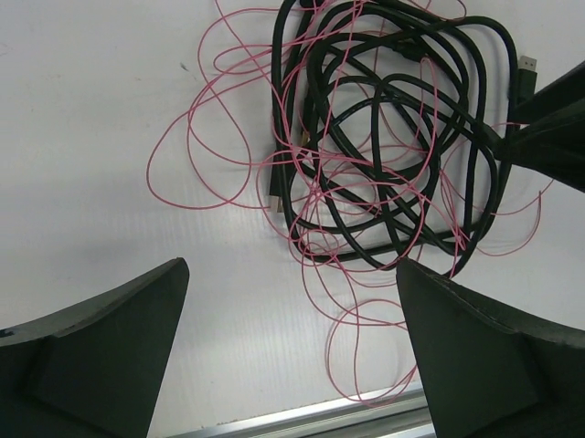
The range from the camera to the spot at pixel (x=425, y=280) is 118 mm.
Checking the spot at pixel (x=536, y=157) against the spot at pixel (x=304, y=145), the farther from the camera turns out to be the spot at pixel (x=304, y=145).
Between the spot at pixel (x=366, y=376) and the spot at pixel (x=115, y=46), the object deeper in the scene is the spot at pixel (x=366, y=376).
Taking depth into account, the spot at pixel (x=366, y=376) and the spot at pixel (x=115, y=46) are 320 mm apart.
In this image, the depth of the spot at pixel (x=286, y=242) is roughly 282 mm.
